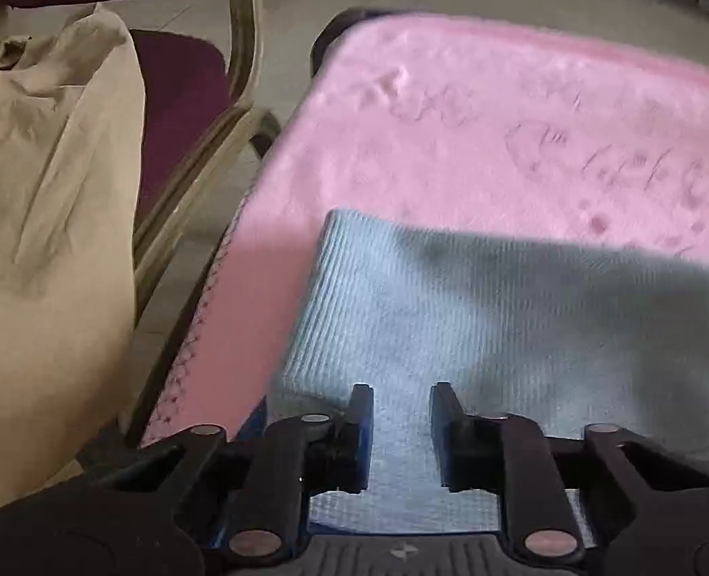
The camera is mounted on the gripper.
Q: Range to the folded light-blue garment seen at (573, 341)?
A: 20.8 cm
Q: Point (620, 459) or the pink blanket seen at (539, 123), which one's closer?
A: Point (620, 459)
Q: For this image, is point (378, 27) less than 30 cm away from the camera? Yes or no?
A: No
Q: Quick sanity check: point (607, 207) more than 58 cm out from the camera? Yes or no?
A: No
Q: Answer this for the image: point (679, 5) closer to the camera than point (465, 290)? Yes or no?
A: No
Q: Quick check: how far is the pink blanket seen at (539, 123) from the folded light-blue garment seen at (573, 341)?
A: 22.2 cm
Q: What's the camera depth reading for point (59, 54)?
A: 32.3 cm
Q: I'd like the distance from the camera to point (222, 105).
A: 35.9 cm
